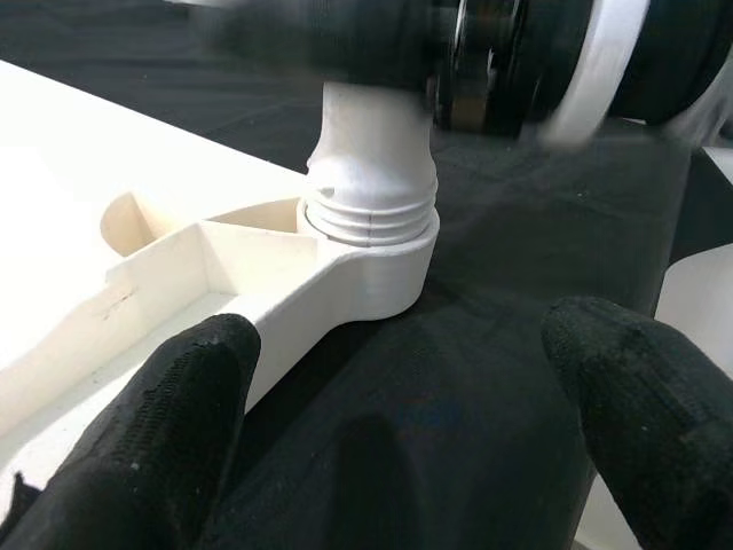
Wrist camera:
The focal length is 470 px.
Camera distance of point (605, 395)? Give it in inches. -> 3in.
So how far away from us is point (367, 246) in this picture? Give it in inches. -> 7in.
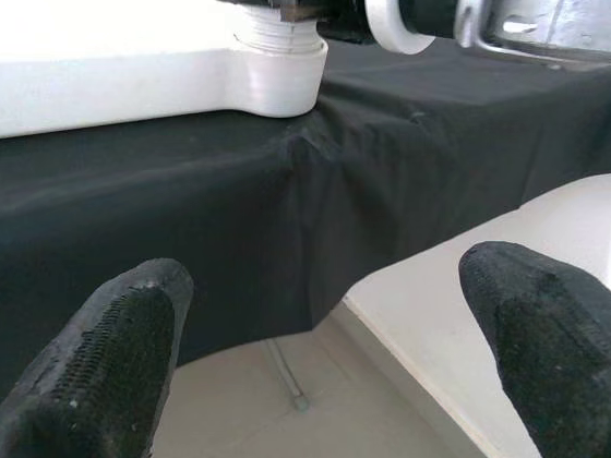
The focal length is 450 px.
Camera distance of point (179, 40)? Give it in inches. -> 10in.
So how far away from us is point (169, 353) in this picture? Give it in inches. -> 3in.
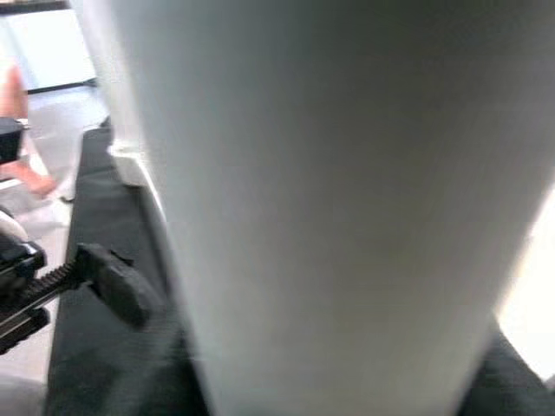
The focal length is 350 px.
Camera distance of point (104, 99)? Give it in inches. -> 14in.
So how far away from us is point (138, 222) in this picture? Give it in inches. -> 13in.
